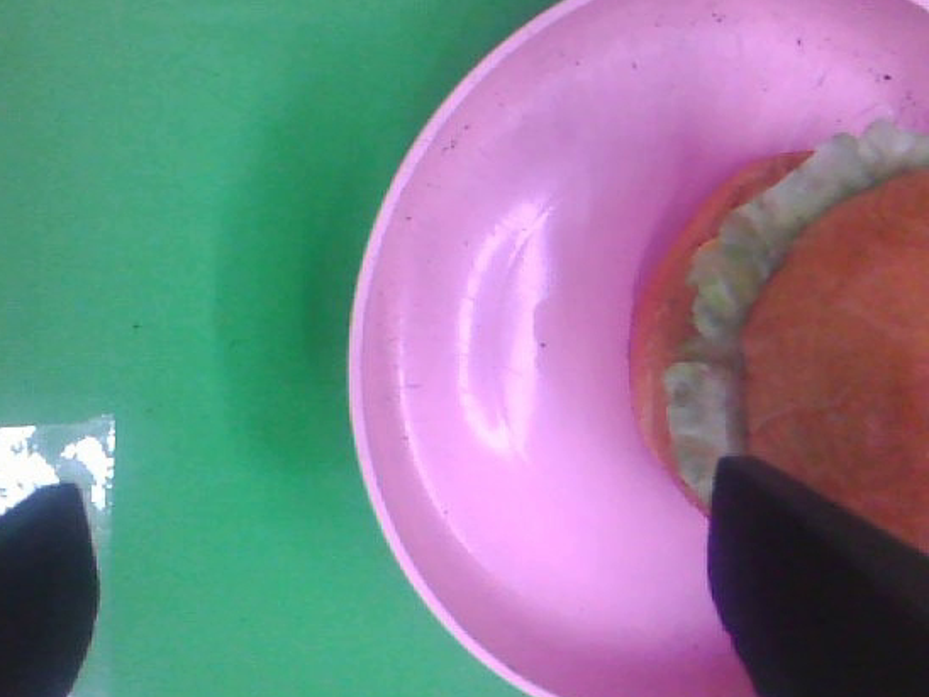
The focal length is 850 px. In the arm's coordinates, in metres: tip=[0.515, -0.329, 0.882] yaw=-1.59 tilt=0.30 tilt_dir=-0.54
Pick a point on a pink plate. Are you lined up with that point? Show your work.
Pink plate: at (550, 543)
Going straight down, the gripper lands at: (314, 378)
Error right in the image: about 0.067 m
Error up in the image: about -0.048 m
Image right, in the arm's axes = (cos(yaw), sin(yaw)) = (cos(-1.59), sin(-1.59)) = (-0.019, -1.000)
Image up, in the arm's axes = (-sin(yaw), cos(yaw)) = (1.000, -0.019)
Move = error right * image right + error up * image up = 0.067 * (-0.019, -1.000) + (-0.048) * (1.000, -0.019) = (-0.049, -0.066) m
Goal = tip + move = (0.515, -0.329) + (-0.049, -0.066) = (0.466, -0.395) m
Length of the move = sqrt((-0.049)^2 + (-0.066)^2) = 0.082 m
Lined up (within 0.02 m)? 0.082 >= 0.02, so no
